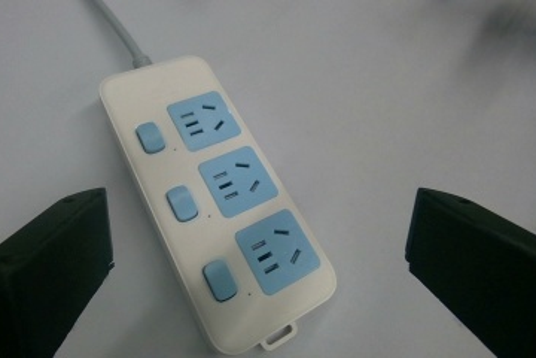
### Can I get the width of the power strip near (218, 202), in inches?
2.8 inches

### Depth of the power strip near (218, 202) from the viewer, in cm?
17.1 centimetres

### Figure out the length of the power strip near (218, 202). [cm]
17.9 centimetres

